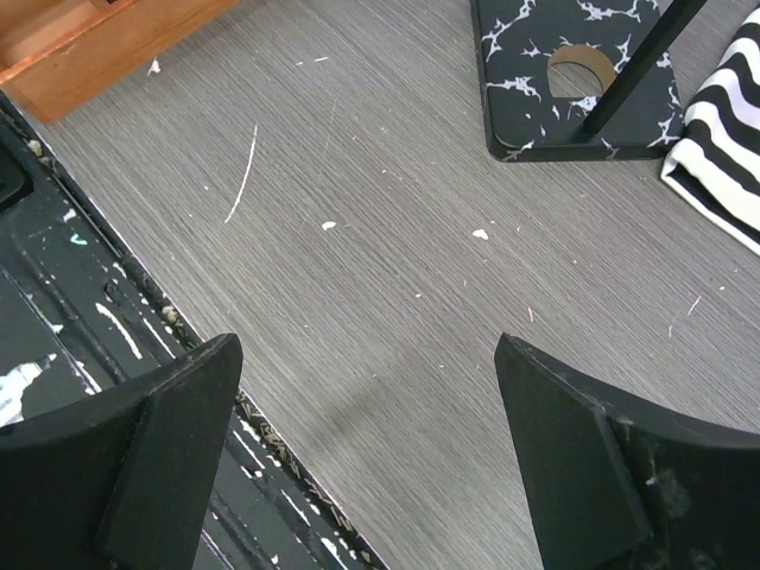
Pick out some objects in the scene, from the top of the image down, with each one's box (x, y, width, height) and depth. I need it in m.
orange wooden box: [0, 0, 239, 125]; 0.309 m
black wooden stand: [471, 0, 236, 162]; 0.328 m
striped cloth: [661, 6, 99, 249]; 0.319 m

